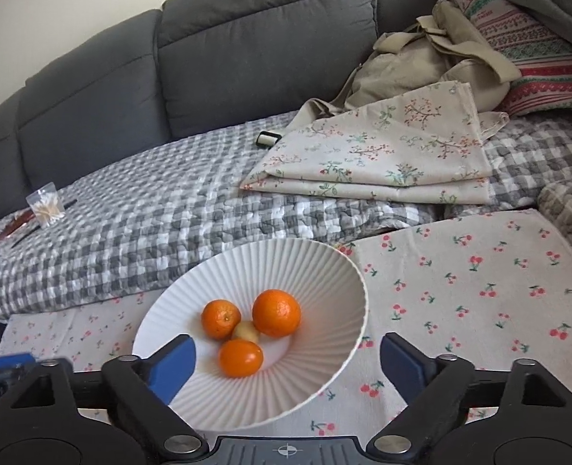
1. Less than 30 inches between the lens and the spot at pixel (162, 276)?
Yes
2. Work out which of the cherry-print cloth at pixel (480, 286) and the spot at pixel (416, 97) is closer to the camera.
The cherry-print cloth at pixel (480, 286)
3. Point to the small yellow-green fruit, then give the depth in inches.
(246, 331), 12.0 inches
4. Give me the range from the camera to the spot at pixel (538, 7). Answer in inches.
Around 13.5 inches
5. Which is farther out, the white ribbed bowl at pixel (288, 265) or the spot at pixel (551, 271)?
The white ribbed bowl at pixel (288, 265)
